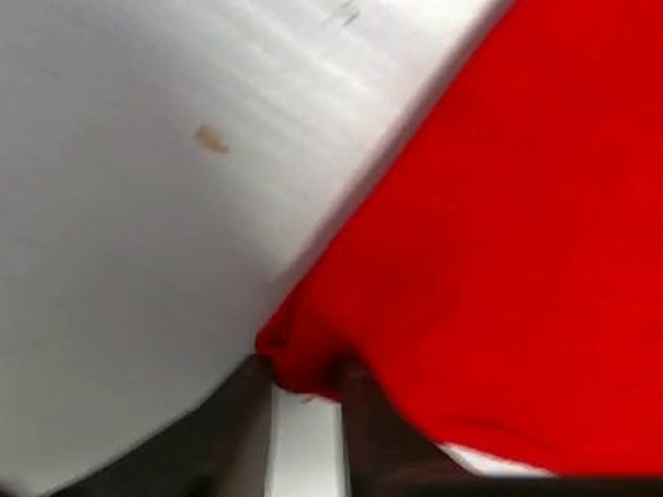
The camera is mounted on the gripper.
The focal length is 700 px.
farther from viewpoint point (x=522, y=328) vs point (x=159, y=424): point (x=522, y=328)
farther from viewpoint point (x=285, y=29) vs point (x=549, y=376): point (x=549, y=376)
farther from viewpoint point (x=656, y=358) vs point (x=335, y=272): point (x=656, y=358)
viewer distance to the spread t-shirt at (x=629, y=176): 5.4in
point (x=478, y=354) depth from viewpoint: 6.1in
true distance point (x=285, y=29) to the spread t-shirt at (x=629, y=176): 2.9in
estimated 3D distance, point (x=478, y=354) to point (x=159, y=424): 3.2in
